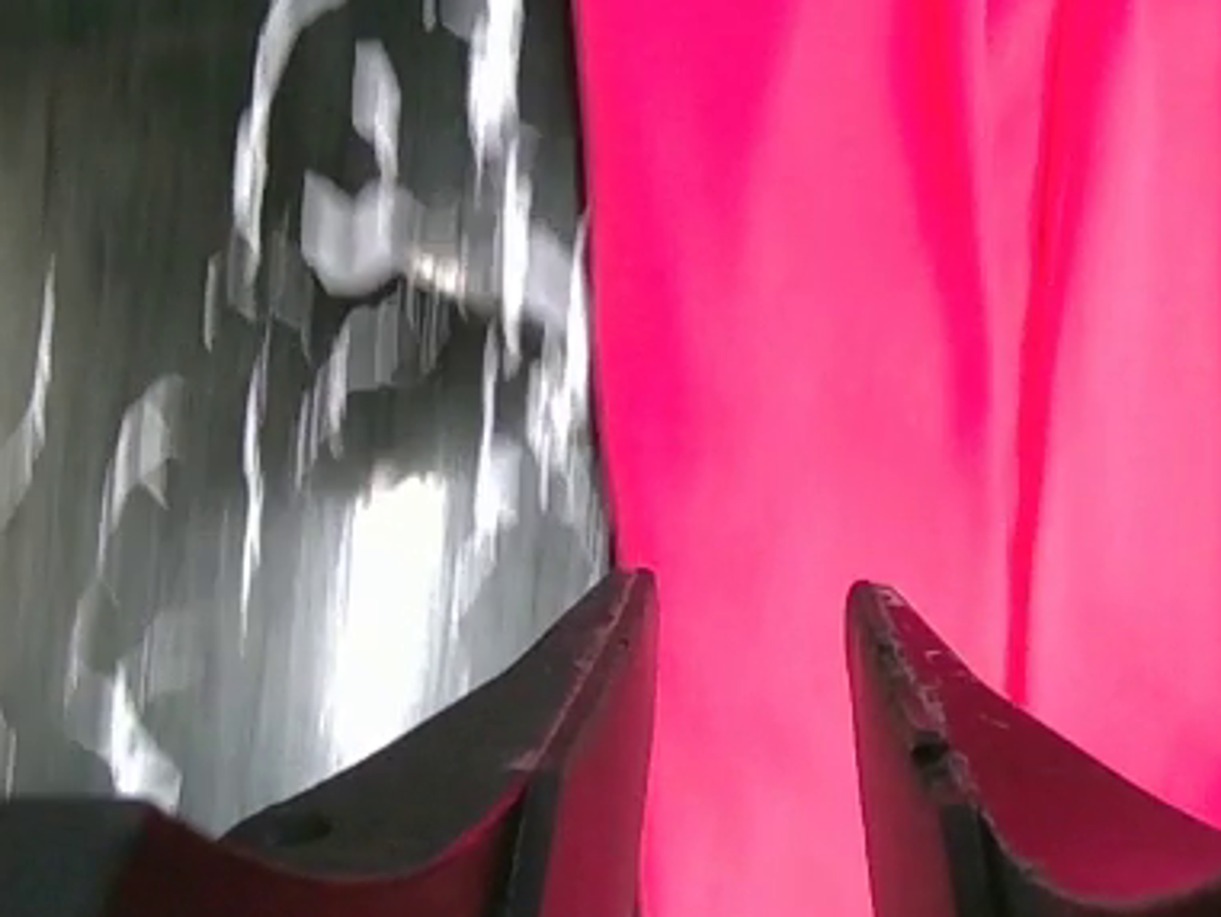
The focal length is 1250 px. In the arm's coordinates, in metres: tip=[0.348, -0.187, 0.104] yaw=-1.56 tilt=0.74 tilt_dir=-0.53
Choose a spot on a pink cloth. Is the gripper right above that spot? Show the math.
Pink cloth: at (1030, 14)
Where the gripper would land: (544, 450)
Error right in the picture: about 0.097 m
Error up in the picture: about 0.080 m
Picture right, in the arm's axes = (cos(yaw), sin(yaw)) = (cos(-1.56), sin(-1.56)) = (0.011, -1.000)
Picture up, in the arm's axes = (-sin(yaw), cos(yaw)) = (1.000, 0.011)
Move = error right * picture right + error up * picture up = 0.097 * (0.011, -1.000) + 0.080 * (1.000, 0.011) = (0.081, -0.096) m
Target = tip + move = (0.348, -0.187) + (0.081, -0.096) = (0.429, -0.283) m
Distance to move = sqrt(0.081^2 + (-0.096)^2) = 0.126 m
Lined up (within 0.02 m)? 0.126 >= 0.02, so no
